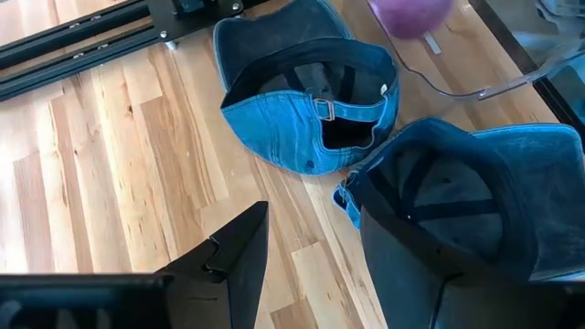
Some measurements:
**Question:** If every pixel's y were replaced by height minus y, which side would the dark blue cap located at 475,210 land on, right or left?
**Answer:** Right

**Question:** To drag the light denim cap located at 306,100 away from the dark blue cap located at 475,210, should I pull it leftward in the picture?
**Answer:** Yes

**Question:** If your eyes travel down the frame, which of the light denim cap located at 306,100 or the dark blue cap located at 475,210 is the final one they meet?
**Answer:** The dark blue cap

